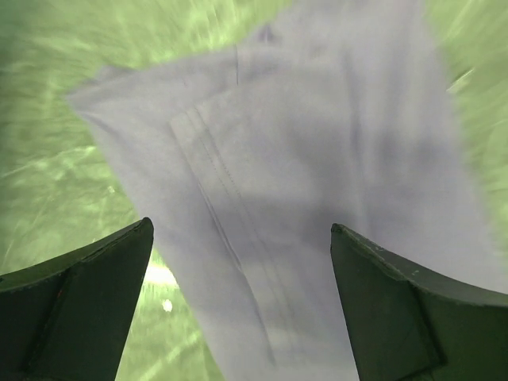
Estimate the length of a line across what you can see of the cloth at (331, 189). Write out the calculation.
Physical size ≈ 22.1 cm
Endpoints: (159, 249), (459, 146)
Size in the image = sqrt((459 - 159)^2 + (249 - 146)^2) = 317 px
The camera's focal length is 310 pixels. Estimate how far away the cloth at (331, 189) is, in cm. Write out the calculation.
Depth = focal length * physical size / size in the image = 310 * 22.1 / 317 = 21.6 cm
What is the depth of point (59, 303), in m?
0.08
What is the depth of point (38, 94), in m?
0.21
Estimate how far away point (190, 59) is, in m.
0.21
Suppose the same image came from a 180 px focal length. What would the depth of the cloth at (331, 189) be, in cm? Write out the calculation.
Depth = focal length * physical size / size in the image = 180 * 22.1 / 317 = 12.5 cm
